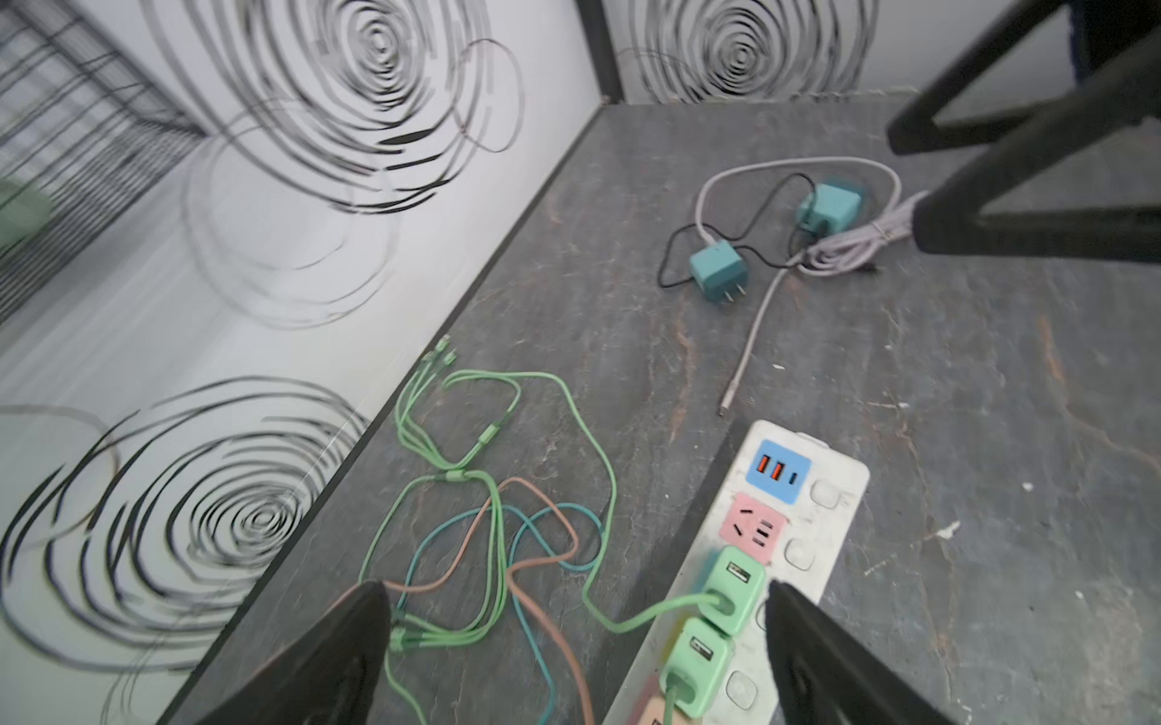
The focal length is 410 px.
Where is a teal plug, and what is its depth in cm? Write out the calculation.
Position in the image: (719, 270)
Endpoints: (706, 248), (734, 295)
Span in pixels = sqrt((734 - 706)**2 + (295 - 248)**2) = 55 px
Real span ~ 5.2 cm
Distance = focal length * real span / span in pixels = 410 * 5.2 / 55 = 38.8 cm
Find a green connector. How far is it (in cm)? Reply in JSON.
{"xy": [735, 580], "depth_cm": 25.3}
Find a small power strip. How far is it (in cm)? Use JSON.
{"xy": [783, 507], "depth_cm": 27.8}
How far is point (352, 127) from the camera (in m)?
0.43
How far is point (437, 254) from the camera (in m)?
0.54
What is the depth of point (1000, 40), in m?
0.16
